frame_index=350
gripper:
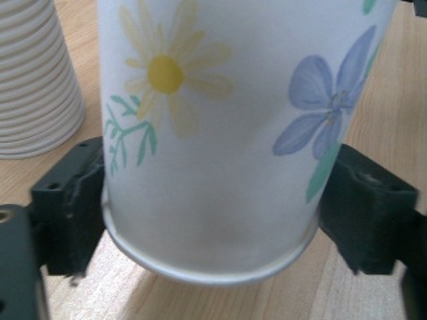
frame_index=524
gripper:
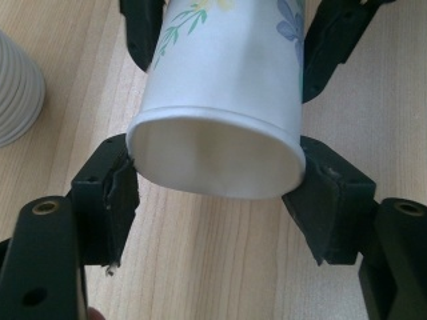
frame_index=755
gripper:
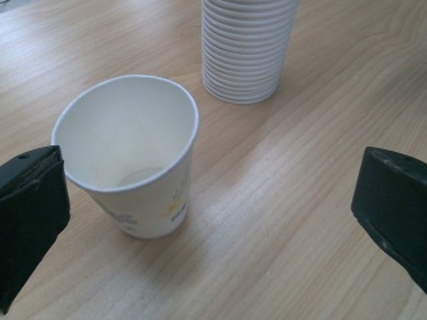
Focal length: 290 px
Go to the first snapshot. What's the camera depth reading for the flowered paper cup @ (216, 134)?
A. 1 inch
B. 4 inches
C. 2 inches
C

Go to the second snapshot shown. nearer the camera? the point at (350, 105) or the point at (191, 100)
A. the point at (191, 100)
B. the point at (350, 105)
A

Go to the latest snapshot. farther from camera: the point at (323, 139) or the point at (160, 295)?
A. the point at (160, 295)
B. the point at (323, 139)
B

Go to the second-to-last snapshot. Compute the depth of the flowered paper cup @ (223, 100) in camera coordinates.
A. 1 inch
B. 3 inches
B

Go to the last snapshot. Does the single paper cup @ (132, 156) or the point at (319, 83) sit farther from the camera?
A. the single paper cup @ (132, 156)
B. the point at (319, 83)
B

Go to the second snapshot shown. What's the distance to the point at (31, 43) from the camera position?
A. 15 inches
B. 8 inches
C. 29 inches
B

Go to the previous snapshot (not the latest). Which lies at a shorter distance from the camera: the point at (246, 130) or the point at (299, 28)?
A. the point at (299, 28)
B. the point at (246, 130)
B

